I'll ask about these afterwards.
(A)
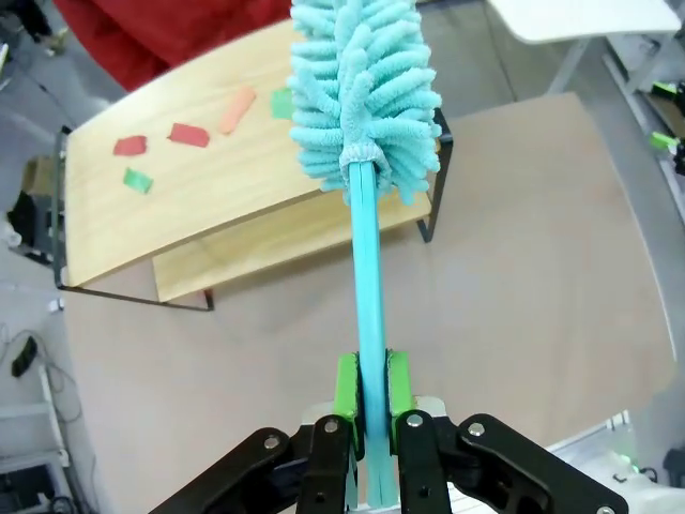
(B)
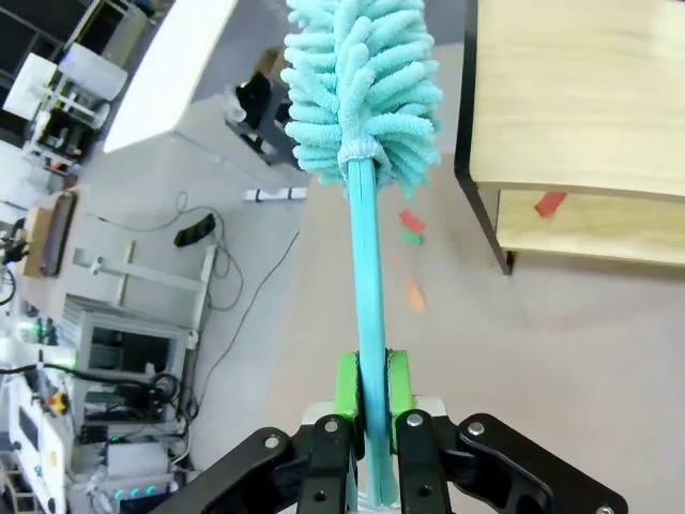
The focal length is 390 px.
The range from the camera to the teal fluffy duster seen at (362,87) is 12.2cm.
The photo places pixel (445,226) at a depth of 62.1cm.
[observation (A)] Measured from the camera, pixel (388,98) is 13.1cm away.
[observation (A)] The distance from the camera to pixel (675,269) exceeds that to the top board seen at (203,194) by 93.1cm.
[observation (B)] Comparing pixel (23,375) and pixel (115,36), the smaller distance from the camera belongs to pixel (23,375).
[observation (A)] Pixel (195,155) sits 33.4cm from the camera.
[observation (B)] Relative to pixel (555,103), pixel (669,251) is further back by 7.8cm.
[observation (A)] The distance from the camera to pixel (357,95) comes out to 12.5cm.
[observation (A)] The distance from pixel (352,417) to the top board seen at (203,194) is 27.3cm.
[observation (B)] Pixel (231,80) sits 245.8cm from the camera.
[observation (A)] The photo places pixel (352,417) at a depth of 11.1cm.
